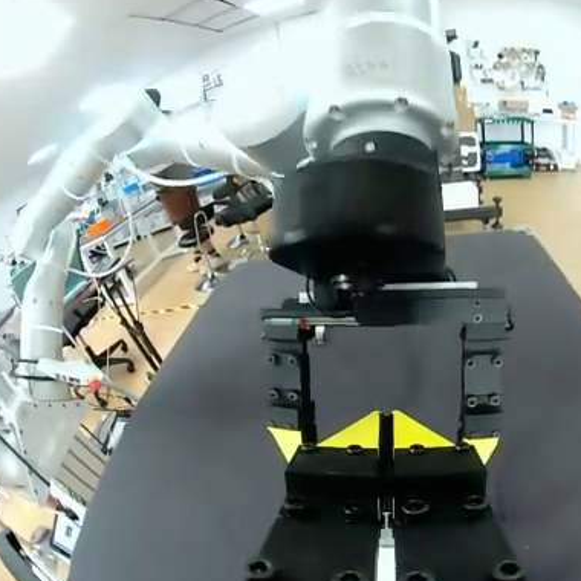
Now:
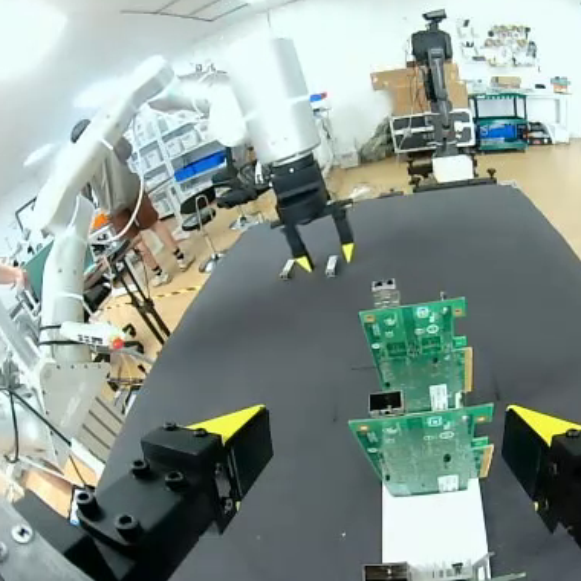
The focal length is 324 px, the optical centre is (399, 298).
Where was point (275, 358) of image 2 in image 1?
[252, 444]
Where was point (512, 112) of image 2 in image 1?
[519, 137]
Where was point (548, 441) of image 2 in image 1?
on the gripper
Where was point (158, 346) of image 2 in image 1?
[148, 367]
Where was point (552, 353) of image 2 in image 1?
[564, 463]
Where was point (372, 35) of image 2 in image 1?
hidden
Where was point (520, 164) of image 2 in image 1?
[525, 191]
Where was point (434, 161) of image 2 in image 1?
[439, 189]
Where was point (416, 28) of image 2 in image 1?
hidden
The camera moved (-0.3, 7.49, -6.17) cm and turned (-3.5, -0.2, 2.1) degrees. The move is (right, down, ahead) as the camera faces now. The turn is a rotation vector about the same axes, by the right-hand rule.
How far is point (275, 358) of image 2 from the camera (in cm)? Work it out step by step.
Same point in image 1: (252, 444)
Lens distortion: too large to triangulate
Estimated depth ≈ 38.2 cm
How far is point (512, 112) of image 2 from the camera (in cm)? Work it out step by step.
Same point in image 1: (519, 137)
Lens distortion: too large to triangulate
Estimated depth ≈ 329.1 cm
